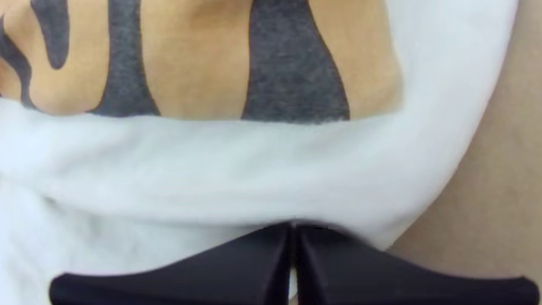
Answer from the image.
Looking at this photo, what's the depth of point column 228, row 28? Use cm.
approximately 9.0 centimeters
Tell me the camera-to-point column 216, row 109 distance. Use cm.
approximately 9.8 centimeters
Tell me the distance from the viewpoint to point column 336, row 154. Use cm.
approximately 9.5 centimeters
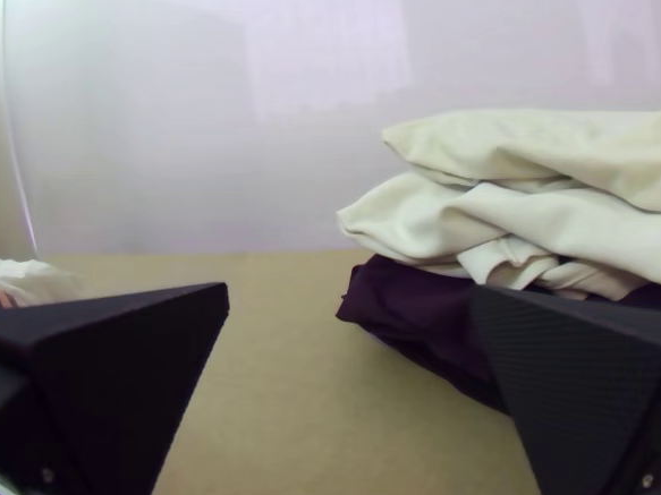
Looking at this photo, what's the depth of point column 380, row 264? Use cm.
approximately 30.0 centimeters
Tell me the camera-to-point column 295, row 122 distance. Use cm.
approximately 66.8 centimeters
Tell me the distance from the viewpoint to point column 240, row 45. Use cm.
approximately 64.1 centimeters
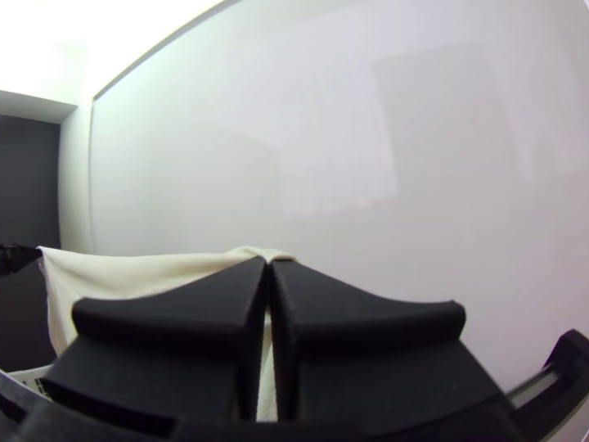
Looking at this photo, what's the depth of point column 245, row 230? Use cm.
approximately 64.4 centimeters
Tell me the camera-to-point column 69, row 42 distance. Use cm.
approximately 103.1 centimeters
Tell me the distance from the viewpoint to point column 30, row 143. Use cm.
approximately 110.9 centimeters
